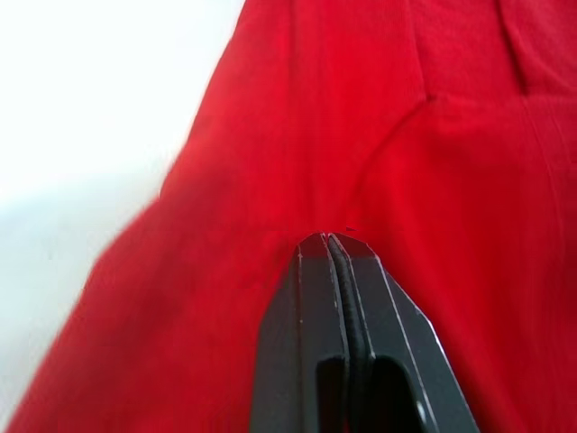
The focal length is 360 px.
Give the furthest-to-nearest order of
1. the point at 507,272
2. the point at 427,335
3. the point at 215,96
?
the point at 215,96 → the point at 507,272 → the point at 427,335

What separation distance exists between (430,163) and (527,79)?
0.155ft

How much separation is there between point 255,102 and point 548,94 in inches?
3.54

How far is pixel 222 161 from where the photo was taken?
10.0cm

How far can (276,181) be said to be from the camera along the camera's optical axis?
10.0cm

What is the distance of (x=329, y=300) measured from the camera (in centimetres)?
6.4

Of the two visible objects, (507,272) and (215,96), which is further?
(215,96)

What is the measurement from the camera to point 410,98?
0.356 feet

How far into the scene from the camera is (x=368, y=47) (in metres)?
0.119

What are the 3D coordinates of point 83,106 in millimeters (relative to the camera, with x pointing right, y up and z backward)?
(-72, 38, -124)

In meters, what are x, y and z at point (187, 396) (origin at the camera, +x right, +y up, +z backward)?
(-0.022, -0.039, -0.077)

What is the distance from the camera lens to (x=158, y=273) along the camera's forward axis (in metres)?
0.084

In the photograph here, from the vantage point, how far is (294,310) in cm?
6.3

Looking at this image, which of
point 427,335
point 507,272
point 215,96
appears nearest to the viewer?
point 427,335

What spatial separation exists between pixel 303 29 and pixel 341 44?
0.047 feet

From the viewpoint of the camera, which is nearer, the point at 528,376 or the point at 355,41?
the point at 528,376

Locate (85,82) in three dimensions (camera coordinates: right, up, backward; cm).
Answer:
(-7.6, 4.9, -13.1)

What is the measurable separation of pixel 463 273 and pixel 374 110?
0.054 m

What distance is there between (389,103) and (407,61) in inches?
0.72

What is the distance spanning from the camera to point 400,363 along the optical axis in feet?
0.182

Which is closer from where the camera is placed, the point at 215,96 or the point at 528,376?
the point at 528,376

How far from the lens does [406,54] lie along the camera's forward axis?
0.116 meters

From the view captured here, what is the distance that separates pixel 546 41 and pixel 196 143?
0.122 meters
